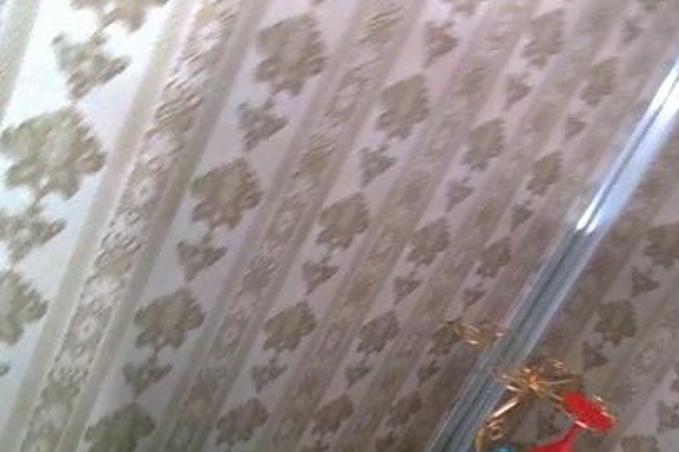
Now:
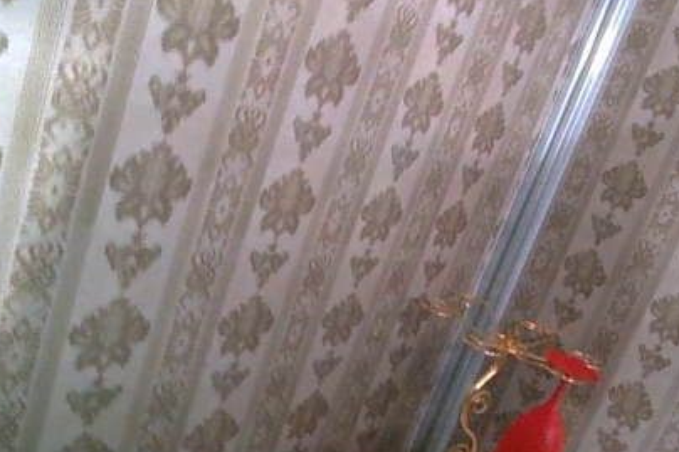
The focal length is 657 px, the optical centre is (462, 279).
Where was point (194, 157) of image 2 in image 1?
[267, 174]
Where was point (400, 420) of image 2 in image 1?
[420, 432]
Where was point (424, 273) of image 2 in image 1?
[462, 299]
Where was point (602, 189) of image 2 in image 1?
[646, 244]
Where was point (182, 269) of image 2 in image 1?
[241, 270]
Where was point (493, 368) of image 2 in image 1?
[513, 400]
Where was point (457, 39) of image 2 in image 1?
[526, 89]
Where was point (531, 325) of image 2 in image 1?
[558, 363]
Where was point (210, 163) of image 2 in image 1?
[281, 181]
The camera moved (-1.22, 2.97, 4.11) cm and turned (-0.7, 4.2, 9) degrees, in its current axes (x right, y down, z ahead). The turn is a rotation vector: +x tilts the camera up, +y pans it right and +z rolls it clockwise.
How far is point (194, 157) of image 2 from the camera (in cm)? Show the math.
Same point in image 1: (267, 174)
Lens distortion: small
With the camera's turn undone = (267, 174) rotated by (0.7, -4.2, -9) degrees = (198, 200)
Parallax in y = 200 − 157 = 43 px
Pixels from centre = 200 − 279 = -79 px
Depth = (focal length × move down − pixels from centre × move ahead) ÷ parallax = (657 × 2.97 − (-79) × 4.11) ÷ 43 = (1951.29 − (-324.69)) ÷ 43 = 2275.98 ÷ 43 = 52.9 cm
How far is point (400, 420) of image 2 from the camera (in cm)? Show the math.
Same point in image 1: (420, 432)
Lens distortion: small
With the camera's turn undone = (420, 432) rotated by (0.7, -4.2, -9) degrees = (396, 433)
Parallax in y = 433 − 420 = 13 px
Pixels from centre = 433 − 279 = 154 px
Depth = (focal length × move down − pixels from centre × move ahead) ÷ parallax = (657 × 2.97 − 154 × 4.11) ÷ 13 = (1951.29 − 632.94) ÷ 13 = 1318.35 ÷ 13 = 101.4 cm
